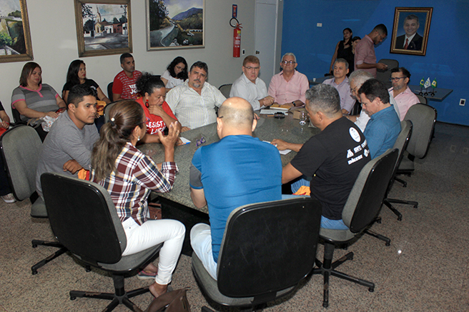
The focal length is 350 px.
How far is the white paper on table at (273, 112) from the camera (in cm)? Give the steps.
Edge pixels: (259, 111), (287, 112)
Real size ≈ 31.5 cm
Size in the image = √((287 - 259)² + (112 - 111)²) = 28 px
Depth = focal length · real size / size in the image = 350 · 31.5 / 28 = 393.8 cm
